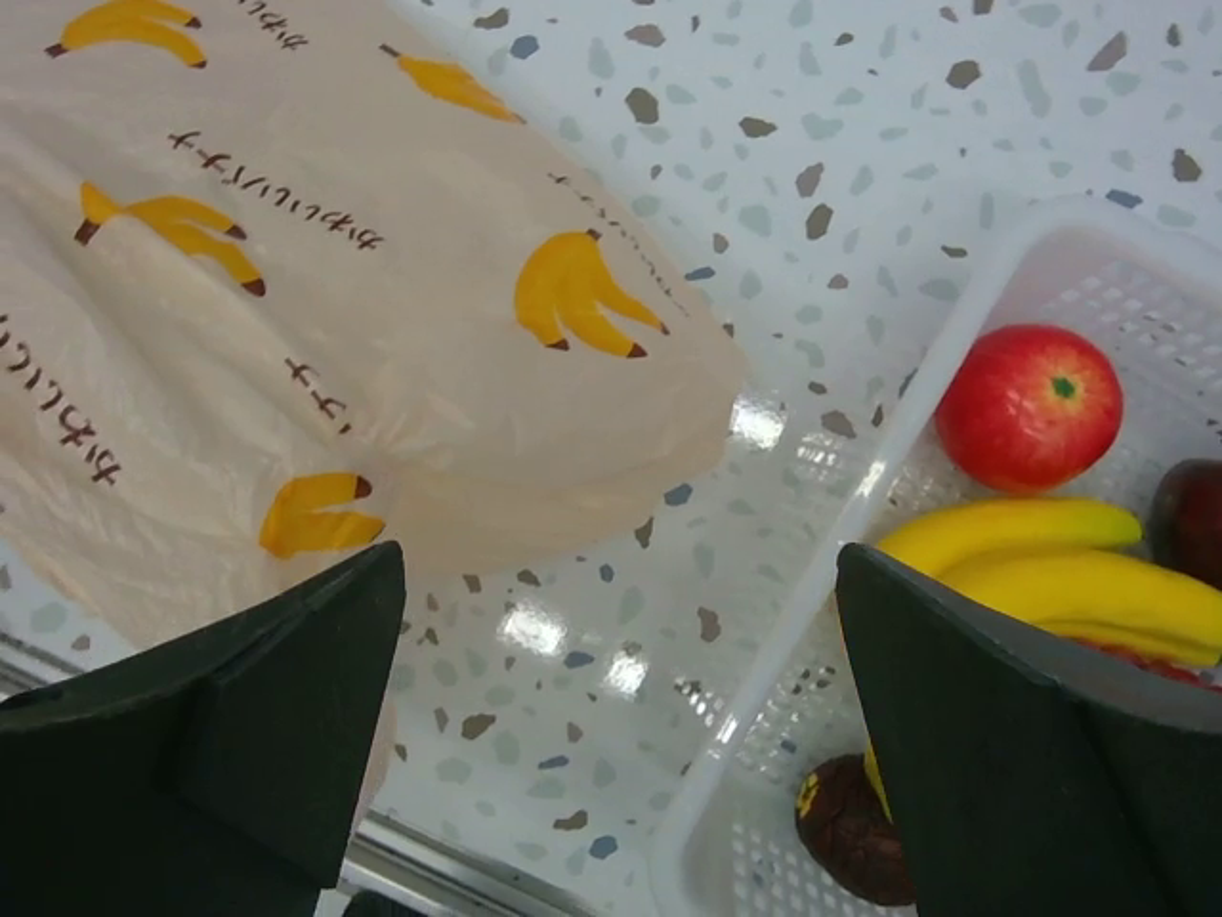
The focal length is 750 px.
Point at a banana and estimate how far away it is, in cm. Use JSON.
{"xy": [298, 524], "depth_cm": 18.2}
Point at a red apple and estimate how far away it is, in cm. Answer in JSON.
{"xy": [1033, 402], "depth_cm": 32.6}
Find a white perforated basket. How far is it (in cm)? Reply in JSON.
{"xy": [1083, 266], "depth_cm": 32.1}
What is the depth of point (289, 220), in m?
0.251
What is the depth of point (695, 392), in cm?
27.3
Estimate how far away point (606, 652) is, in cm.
40.5
